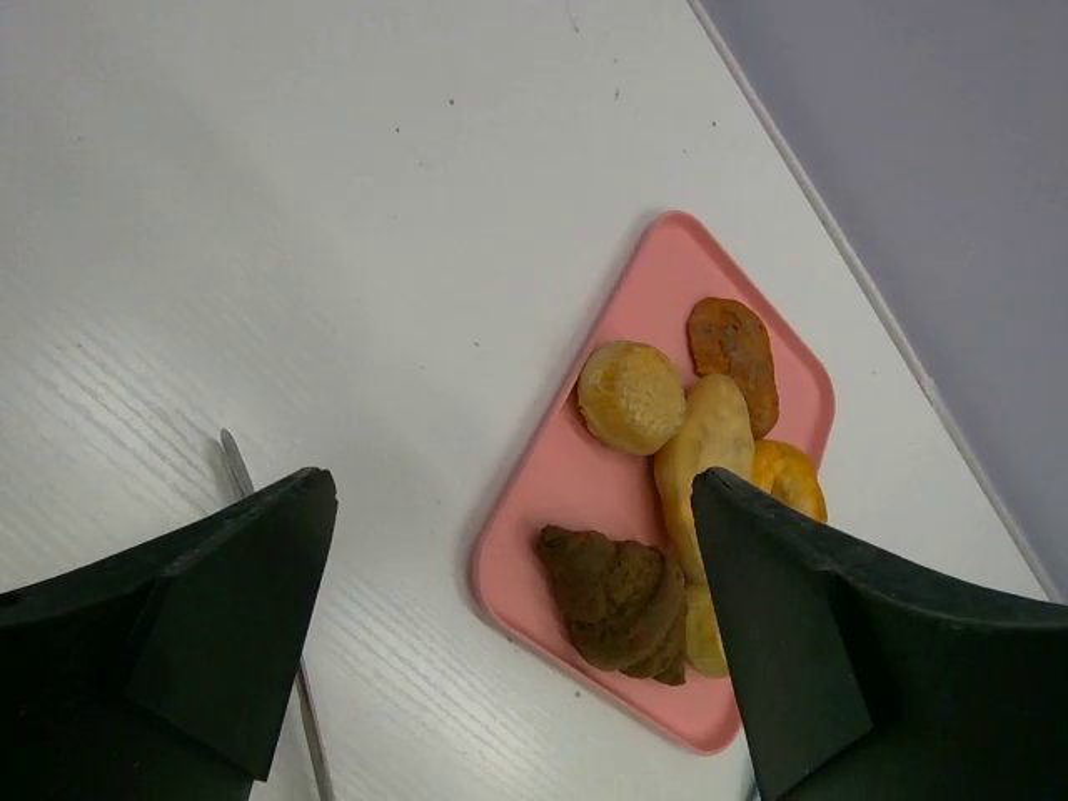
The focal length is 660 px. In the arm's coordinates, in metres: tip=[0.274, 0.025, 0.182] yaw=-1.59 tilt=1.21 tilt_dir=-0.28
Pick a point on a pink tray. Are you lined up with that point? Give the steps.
Pink tray: at (569, 483)
Where the gripper would land if lowered straight down: (305, 523)
Error right in the picture ≈ 0.141 m
Error up in the picture ≈ 0.028 m
Picture right, in the arm's axes = (cos(yaw), sin(yaw)) = (cos(-1.59), sin(-1.59)) = (-0.019, -1.000)
Picture up, in the arm's axes = (-sin(yaw), cos(yaw)) = (1.000, -0.019)
Move = error right · picture right + error up · picture up = 0.141 · (-0.019, -1.000) + 0.028 · (1.000, -0.019) = (0.025, -0.142) m
Target = tip + move = (0.274, 0.025) + (0.025, -0.142) = (0.299, -0.117) m
Distance to move = √(0.025² + (-0.142)²) = 0.144 m
Lined up (within 0.02 m)? 0.144 ≥ 0.02, so no
